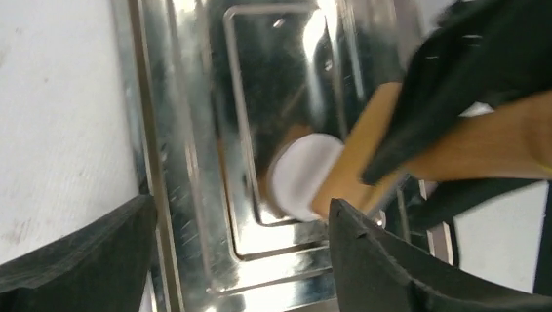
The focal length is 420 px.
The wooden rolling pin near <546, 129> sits 135 mm from the camera.
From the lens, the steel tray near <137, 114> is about 309 mm away.
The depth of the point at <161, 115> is 315 mm.
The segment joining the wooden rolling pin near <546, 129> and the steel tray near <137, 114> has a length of 257 mm.
